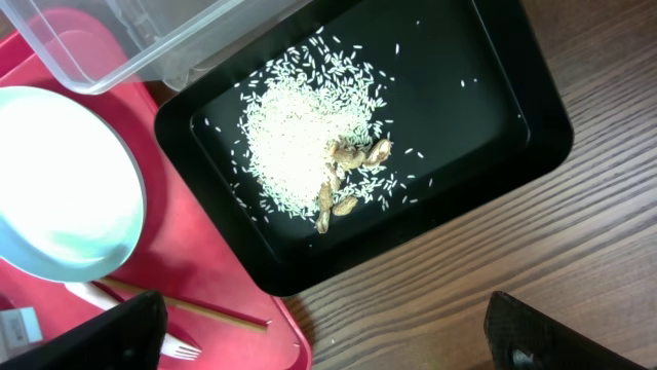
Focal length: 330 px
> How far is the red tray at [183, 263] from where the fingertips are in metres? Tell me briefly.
My estimate: 0.282 metres.
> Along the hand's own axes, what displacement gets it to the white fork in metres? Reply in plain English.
0.161 metres to the left, 0.244 metres down and 0.182 metres forward from the fingertips.
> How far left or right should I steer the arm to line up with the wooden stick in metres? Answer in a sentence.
It comes to 0.109 metres to the left.
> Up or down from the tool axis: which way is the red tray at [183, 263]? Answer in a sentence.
For pointing at the red tray at [183, 263], the required vertical shift in the gripper frame is down.
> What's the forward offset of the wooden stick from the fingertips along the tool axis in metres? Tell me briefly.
0.185 metres.
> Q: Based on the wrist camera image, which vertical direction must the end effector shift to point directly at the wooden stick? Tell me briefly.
Down, in the camera frame.
